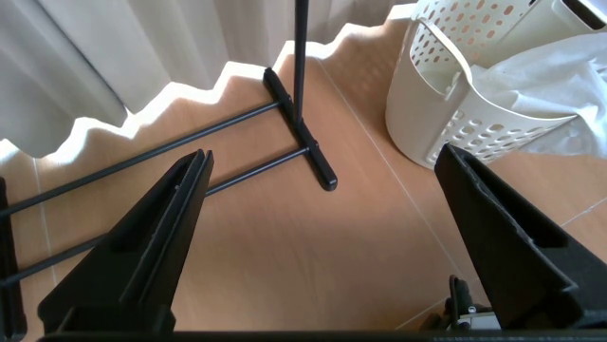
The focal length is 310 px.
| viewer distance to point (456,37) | 838mm |
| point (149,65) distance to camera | 797mm |
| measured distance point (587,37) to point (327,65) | 623mm |
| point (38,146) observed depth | 778mm |
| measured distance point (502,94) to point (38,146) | 1103mm |
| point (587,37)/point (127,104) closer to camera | Point (587,37) |
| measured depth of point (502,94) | 664mm |
